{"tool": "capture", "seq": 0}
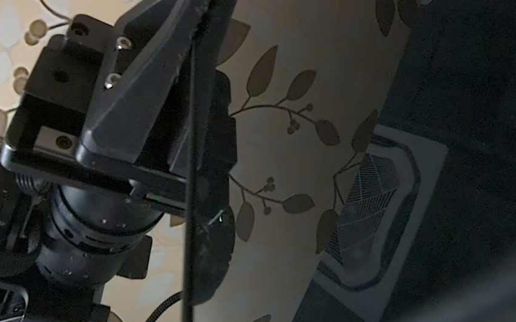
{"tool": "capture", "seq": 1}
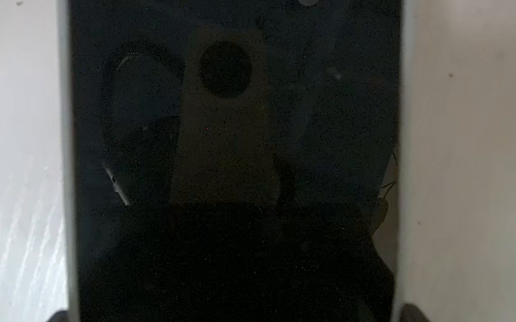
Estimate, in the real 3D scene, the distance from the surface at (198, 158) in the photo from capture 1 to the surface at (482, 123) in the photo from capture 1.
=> Approx. 7.2cm
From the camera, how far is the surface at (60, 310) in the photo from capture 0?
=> Approx. 23.5cm
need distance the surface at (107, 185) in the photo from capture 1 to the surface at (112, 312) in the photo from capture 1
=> Approx. 2.8cm
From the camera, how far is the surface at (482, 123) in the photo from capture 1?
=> Approx. 10.7cm
